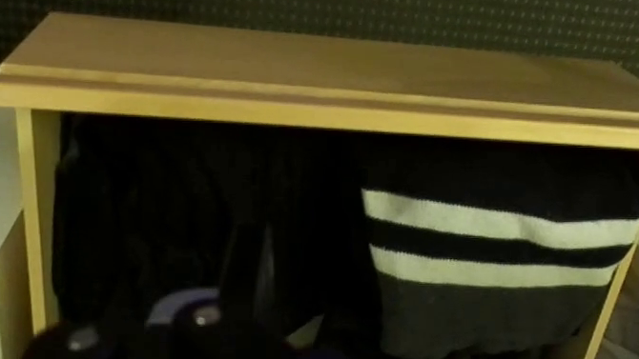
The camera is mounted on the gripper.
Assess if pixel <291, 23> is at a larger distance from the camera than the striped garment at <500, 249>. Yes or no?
yes
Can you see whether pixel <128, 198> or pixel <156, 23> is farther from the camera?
pixel <156, 23>
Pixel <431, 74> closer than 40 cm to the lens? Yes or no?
no
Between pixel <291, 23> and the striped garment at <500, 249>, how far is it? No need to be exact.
about 78 cm
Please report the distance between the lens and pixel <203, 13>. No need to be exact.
about 126 cm
